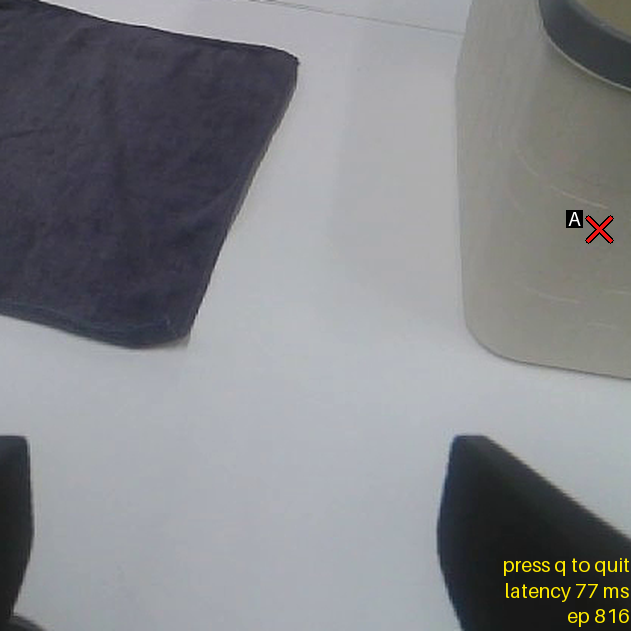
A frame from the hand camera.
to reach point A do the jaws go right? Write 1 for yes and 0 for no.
1
